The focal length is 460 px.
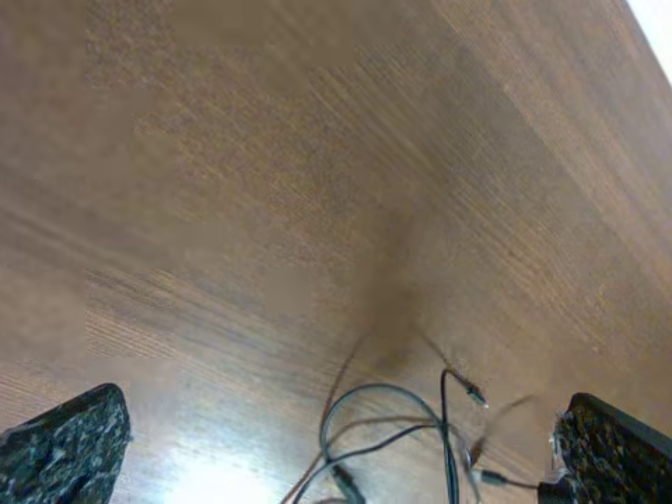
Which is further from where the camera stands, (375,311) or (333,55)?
(375,311)

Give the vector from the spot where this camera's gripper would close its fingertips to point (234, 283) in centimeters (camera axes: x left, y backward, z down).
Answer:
(6.6, -19.3, -1.4)

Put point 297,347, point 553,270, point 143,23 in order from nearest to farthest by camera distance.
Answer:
point 143,23
point 297,347
point 553,270

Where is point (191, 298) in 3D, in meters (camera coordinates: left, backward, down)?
(0.087, -0.279, 0.028)

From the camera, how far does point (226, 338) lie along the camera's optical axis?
0.294 metres

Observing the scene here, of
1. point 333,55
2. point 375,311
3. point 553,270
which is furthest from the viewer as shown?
point 553,270

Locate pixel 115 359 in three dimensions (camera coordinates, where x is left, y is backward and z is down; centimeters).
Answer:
(12.8, -26.8, 6.2)

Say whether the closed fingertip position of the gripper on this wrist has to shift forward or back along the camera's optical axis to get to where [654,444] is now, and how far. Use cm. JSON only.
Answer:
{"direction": "back", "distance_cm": 2.6}

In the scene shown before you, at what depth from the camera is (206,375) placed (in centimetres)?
29.4

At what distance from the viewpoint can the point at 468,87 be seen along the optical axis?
33.1cm

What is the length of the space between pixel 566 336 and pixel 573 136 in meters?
0.194

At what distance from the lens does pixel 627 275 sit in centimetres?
46.3

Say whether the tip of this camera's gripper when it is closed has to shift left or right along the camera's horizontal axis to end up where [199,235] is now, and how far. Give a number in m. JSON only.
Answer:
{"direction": "left", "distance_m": 0.084}

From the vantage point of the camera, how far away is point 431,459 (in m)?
0.397

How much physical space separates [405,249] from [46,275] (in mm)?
225

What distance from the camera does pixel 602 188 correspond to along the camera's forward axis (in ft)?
1.369

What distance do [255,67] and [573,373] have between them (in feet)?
1.379

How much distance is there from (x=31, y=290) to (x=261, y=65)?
17.6 cm

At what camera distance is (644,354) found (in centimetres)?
50.9

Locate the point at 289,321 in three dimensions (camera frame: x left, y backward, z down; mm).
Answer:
(31, -310, 47)

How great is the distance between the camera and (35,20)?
8.69 inches

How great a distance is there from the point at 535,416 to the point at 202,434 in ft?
1.069

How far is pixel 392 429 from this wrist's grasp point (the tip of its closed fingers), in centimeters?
29.9

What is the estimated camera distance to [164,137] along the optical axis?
0.836 ft

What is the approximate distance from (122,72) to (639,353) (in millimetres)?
570

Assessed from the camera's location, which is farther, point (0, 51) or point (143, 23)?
point (143, 23)

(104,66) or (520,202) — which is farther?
(520,202)
